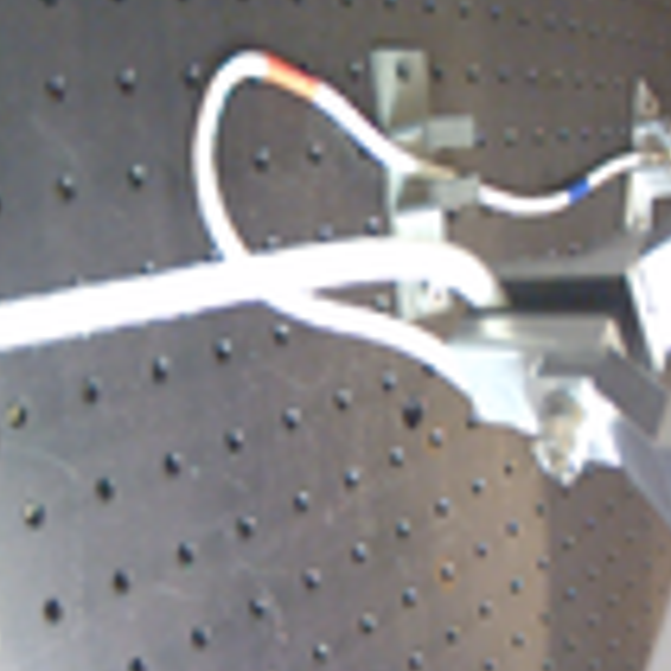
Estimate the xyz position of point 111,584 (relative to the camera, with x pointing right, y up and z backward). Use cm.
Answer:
(-7.5, -6.2, -21.0)

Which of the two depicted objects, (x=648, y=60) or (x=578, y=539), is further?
(x=648, y=60)

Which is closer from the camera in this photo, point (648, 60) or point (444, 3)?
point (444, 3)

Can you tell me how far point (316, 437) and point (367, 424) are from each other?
0.083 ft

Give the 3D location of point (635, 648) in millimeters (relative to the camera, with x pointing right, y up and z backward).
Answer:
(209, -164, -418)

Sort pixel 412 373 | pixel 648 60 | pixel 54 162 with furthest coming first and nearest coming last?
pixel 648 60 > pixel 412 373 > pixel 54 162

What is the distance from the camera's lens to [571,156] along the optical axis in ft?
1.201

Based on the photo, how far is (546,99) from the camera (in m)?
0.352

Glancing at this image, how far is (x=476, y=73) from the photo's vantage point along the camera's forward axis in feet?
1.046

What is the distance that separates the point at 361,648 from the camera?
273mm

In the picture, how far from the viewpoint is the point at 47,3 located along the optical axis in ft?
0.653

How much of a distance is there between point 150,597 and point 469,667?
0.171 meters

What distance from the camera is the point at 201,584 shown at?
0.230m

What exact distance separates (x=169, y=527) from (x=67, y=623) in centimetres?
4.3

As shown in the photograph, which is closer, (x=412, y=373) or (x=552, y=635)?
(x=412, y=373)

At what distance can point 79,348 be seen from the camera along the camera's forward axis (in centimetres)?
20.5

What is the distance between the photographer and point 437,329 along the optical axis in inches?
11.77

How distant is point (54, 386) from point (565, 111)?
0.969 feet

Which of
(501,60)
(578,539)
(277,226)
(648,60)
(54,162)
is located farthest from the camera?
(648,60)

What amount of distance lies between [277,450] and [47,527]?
0.288 ft

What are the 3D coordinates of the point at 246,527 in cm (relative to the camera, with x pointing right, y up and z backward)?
(-3.3, -5.4, -24.4)

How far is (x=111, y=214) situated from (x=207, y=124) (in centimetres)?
4.0

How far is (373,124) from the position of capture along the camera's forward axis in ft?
0.906
